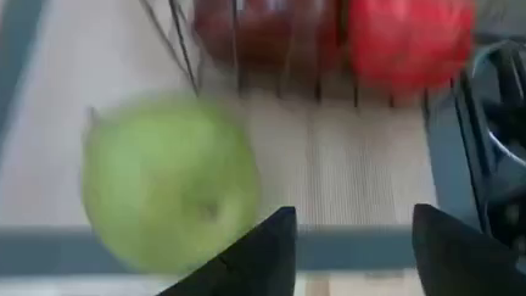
Give the distance from the end effector fingertips to the pear.
[1] 3 inches [2] 6 inches [3] 10 inches
Answer:
1
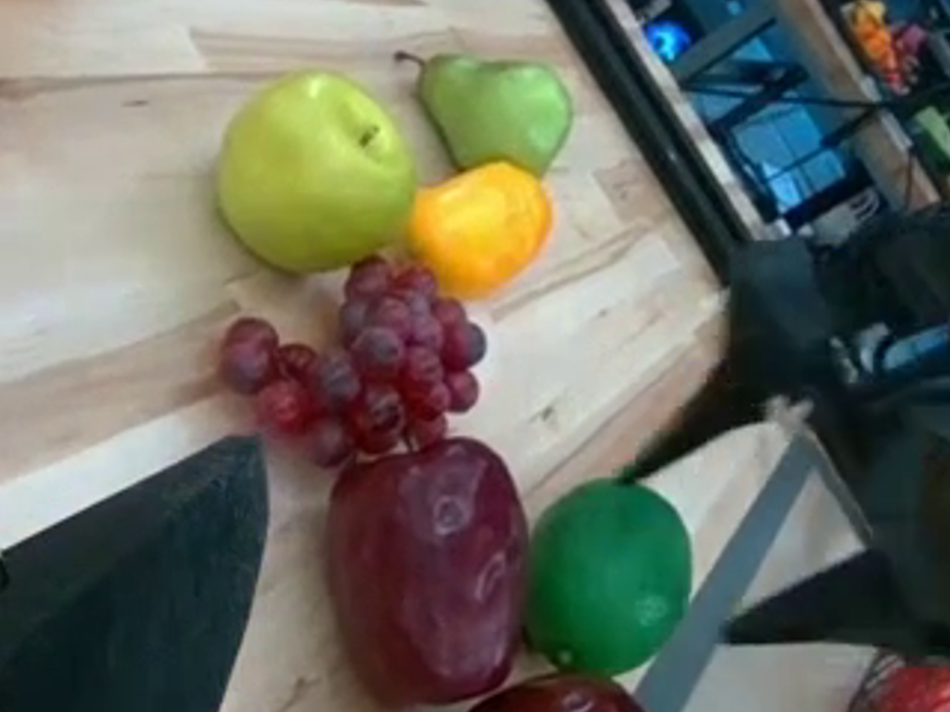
Give the distance from the end effector fingertips to the maroon pepper.
[1] 4 inches [2] 2 inches [3] 15 inches [4] 8 inches
Answer:
4
